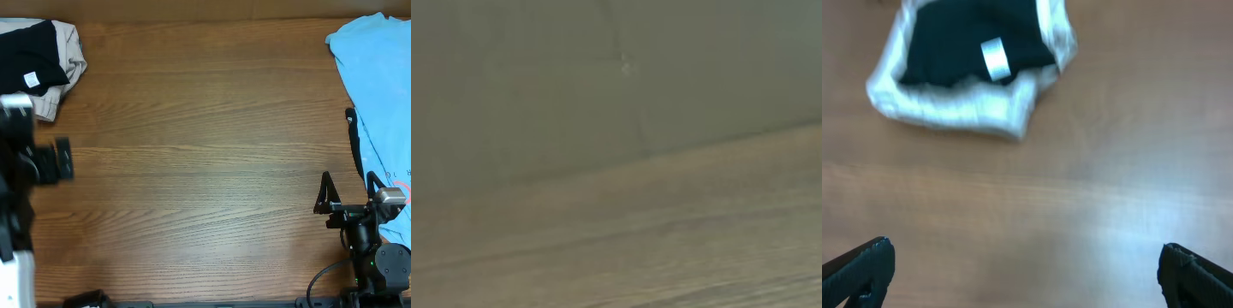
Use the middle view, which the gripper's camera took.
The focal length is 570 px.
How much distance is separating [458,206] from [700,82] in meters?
0.31

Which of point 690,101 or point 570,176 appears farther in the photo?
point 570,176

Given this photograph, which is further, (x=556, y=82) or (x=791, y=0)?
(x=556, y=82)

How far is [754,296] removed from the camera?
37.5 centimetres

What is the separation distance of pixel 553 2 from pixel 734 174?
250 millimetres

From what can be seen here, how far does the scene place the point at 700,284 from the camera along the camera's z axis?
0.41m

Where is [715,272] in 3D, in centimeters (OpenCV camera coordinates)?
(7.4, 8.8, 41.4)

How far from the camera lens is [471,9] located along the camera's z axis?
23.72 inches

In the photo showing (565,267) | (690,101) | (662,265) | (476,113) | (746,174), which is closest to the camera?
(662,265)

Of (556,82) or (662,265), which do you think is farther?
(556,82)

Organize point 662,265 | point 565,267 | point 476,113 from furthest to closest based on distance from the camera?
point 476,113 → point 565,267 → point 662,265

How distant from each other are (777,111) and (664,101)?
124mm

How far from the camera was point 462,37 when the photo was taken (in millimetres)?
620

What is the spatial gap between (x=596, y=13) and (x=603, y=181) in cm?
17.7

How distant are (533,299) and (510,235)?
0.411 feet

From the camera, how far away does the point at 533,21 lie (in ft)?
1.96

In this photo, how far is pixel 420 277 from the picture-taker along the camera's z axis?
55.0cm

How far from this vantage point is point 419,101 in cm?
66.8

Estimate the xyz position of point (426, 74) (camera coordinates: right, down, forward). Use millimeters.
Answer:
(-202, -86, 648)

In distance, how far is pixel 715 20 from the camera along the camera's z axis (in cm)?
56.5

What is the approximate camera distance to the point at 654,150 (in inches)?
25.53

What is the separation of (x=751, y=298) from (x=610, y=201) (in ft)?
0.76

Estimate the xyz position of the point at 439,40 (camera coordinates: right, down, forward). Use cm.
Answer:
(-18.1, -11.8, 62.6)
